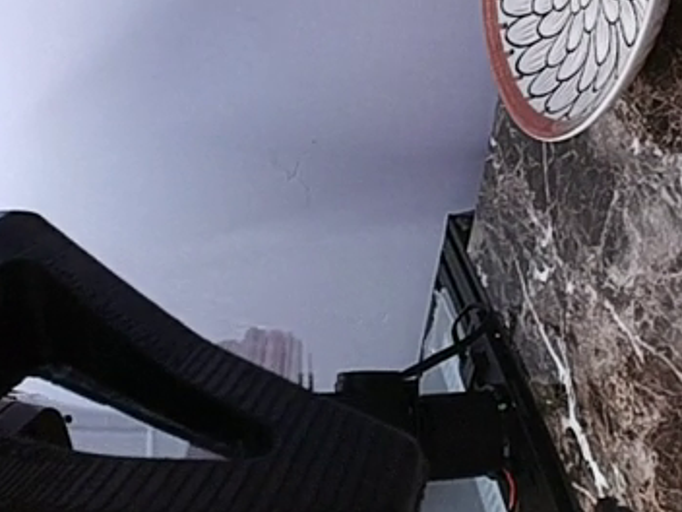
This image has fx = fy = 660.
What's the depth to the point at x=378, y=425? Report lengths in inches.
Estimated at 2.8 in.
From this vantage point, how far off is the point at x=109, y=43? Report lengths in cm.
Close to 47.3 cm.
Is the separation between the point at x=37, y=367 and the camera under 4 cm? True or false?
false
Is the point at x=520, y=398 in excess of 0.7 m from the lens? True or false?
false
